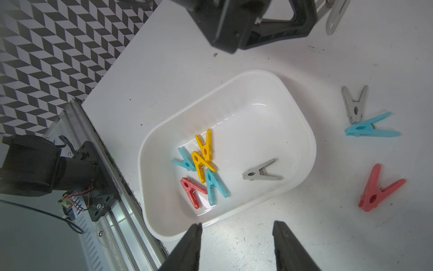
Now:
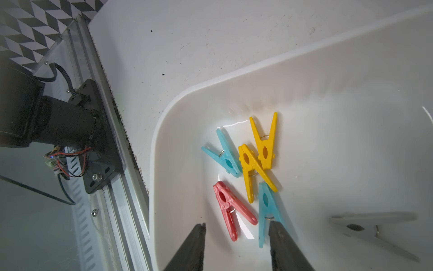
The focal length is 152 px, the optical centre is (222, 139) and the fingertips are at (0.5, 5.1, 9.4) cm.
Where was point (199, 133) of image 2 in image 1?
[168, 153]
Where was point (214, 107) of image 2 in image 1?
[174, 135]
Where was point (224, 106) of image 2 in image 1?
[180, 132]
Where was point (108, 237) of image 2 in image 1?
[113, 247]
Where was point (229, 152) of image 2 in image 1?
[186, 158]
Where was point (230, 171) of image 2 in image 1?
[189, 169]
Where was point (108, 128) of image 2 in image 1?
[105, 171]
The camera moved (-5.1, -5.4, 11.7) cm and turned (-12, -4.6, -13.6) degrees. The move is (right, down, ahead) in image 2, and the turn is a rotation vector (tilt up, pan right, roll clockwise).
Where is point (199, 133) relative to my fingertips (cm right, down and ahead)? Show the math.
Same point in image 1: (168, 153)
Lens distortion: small, but non-square pixels can throw off triangulation
Estimated depth ≈ 17.6 cm
Right of the camera = (x - centre x) * depth / focal length = (199 - 222) * 17.6 / 152 = -2.7 cm
Down from the camera = (y - centre y) * depth / focal length = (133 - 139) * 17.6 / 152 = -0.7 cm
From the fingertips = (right, down, depth) - fingertips = (-2.7, -0.7, 17.6) - (0.5, 5.1, 9.4) = (-3.2, -5.8, 8.2) cm
Between the fingers? no
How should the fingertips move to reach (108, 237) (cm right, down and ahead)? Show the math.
Same point in image 1: (113, 247)
Lens distortion: small
Corrected for the turn = (113, 247) rotated by (12, 4.6, 13.6) degrees = (124, 179)
Shift in y = 179 - 237 = -58 px
Pixels from centre = 179 - 139 = 40 px
Depth = (focal length * move down - pixels from centre * move ahead) / shift = (152 * (-5.4) - 40 * 11.7) / (-58) = (-820.8 - 468) / (-58) = -1288.8 / (-58) = 22.2 cm
Right of the camera ≈ -16.9 cm
Down from the camera ≈ 13.3 cm
From the fingertips = (right, down, depth) - fingertips = (-16.9, 13.3, 22.2) - (0.5, 5.1, 9.4) = (-17.4, 8.2, 12.8) cm
Between the fingers? no
